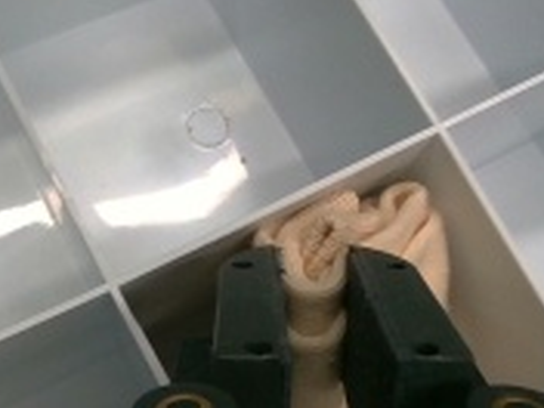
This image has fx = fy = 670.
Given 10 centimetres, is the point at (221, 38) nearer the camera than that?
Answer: nope
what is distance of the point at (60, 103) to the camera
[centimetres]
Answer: The depth is 16.5 centimetres.
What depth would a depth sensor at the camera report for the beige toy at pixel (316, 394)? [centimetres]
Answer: That's 9.5 centimetres.
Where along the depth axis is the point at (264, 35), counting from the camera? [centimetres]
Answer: Maybe 16.3 centimetres.
